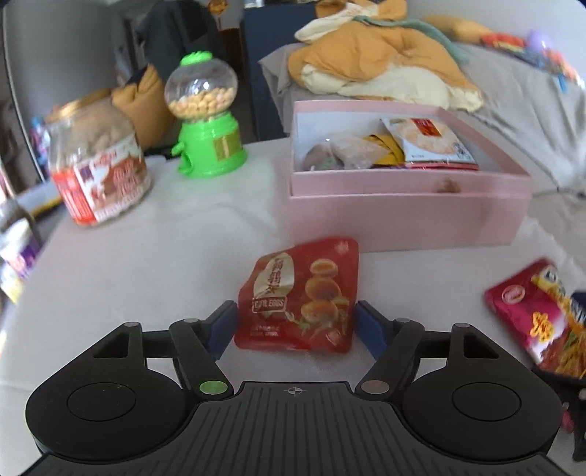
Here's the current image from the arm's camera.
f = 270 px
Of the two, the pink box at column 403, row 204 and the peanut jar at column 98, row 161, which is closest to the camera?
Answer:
The pink box.
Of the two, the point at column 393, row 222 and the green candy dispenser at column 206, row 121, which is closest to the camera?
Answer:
The point at column 393, row 222.
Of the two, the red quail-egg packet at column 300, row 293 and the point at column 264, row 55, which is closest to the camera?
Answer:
The red quail-egg packet at column 300, row 293.
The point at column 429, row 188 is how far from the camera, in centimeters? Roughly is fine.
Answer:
16 cm.
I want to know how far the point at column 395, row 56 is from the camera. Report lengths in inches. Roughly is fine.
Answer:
30 in.
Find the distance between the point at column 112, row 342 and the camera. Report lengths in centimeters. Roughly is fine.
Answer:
7 cm.
